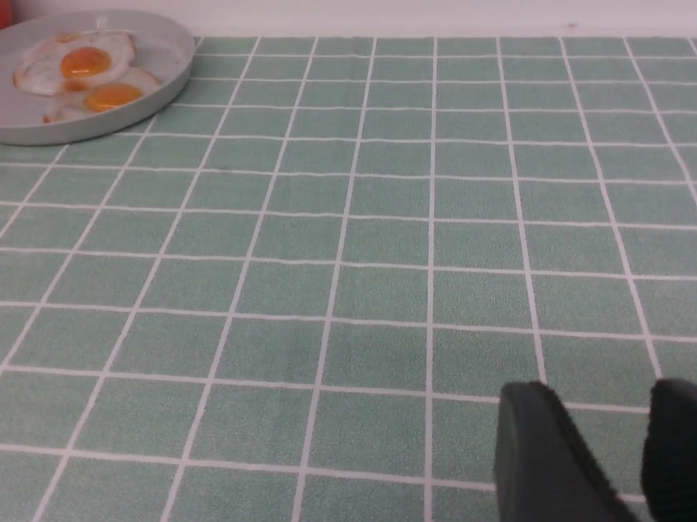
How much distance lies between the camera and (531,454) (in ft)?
0.296

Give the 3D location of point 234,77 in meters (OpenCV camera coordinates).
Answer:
(-0.087, -0.140, 0.505)

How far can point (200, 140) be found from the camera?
1.446 ft

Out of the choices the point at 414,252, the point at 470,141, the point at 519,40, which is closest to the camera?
the point at 414,252

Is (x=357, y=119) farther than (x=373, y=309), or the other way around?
(x=357, y=119)

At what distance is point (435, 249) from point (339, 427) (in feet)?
0.394

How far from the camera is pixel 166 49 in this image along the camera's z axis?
529 millimetres

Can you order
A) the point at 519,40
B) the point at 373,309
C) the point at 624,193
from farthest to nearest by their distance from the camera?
the point at 519,40 → the point at 624,193 → the point at 373,309

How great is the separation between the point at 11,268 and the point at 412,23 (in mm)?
365

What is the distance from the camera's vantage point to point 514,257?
34.4 cm

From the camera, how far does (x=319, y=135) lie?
43.9cm

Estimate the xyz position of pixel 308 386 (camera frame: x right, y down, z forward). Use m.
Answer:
(-0.018, 0.055, 0.286)

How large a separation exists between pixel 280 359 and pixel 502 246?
134 mm

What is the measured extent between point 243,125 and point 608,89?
0.840 feet

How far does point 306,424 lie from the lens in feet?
0.888

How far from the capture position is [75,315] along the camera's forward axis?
1.055 feet

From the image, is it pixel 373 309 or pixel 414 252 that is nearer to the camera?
pixel 373 309

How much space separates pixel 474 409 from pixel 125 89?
1.125ft

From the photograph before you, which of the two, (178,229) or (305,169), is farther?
(305,169)

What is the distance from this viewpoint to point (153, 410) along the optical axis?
0.279 m

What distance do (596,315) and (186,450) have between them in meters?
0.194

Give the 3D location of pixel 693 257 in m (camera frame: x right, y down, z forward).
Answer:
(0.174, -0.002, 0.338)

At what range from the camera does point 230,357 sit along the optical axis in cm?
29.9
